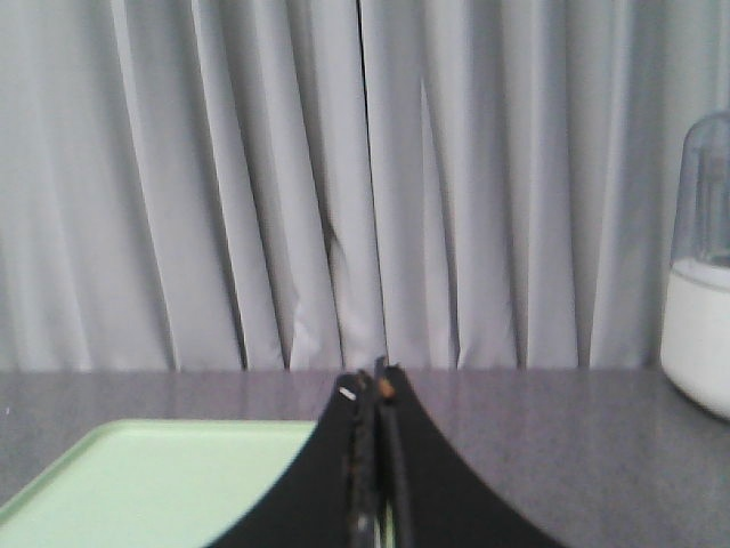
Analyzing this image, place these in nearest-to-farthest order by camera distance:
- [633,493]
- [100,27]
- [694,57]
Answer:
[633,493], [694,57], [100,27]

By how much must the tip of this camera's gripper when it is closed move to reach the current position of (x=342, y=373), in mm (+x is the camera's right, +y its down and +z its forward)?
(-30, 135, 711)

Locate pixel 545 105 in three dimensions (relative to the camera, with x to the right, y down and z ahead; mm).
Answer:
(235, -197, 719)

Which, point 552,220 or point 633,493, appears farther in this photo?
point 552,220

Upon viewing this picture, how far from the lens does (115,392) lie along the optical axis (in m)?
0.79

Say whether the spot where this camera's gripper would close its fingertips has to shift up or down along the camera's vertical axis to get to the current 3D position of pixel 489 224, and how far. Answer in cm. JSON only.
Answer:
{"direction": "up", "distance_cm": 8.2}

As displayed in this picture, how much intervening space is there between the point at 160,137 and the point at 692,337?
725mm

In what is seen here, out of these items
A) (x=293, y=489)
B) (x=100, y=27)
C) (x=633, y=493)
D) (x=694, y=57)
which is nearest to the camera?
(x=293, y=489)

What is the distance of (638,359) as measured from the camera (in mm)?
816

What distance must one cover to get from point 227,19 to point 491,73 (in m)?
0.36

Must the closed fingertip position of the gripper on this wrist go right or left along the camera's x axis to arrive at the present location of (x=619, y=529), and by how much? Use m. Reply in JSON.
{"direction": "right", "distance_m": 0.216}

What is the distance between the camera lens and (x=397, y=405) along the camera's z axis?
95mm

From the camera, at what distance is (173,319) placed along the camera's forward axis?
845 millimetres

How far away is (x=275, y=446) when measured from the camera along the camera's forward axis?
61.8cm

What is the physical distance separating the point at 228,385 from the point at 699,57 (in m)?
0.75

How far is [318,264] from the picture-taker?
0.82m

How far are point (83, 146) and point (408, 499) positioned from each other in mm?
853

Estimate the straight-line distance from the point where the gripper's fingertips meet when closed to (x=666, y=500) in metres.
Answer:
0.52

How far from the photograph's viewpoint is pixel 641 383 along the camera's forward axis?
2.509ft

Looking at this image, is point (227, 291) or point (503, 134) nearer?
point (503, 134)

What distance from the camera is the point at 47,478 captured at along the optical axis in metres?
0.57

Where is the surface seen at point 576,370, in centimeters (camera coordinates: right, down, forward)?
(31.0, 15.8, 81.3)

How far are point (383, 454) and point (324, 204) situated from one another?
2.443ft

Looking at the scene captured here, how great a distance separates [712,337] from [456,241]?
1.060 feet

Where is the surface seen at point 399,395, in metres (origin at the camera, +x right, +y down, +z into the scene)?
(0.007, 0.024, 0.099)

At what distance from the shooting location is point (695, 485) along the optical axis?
0.53m
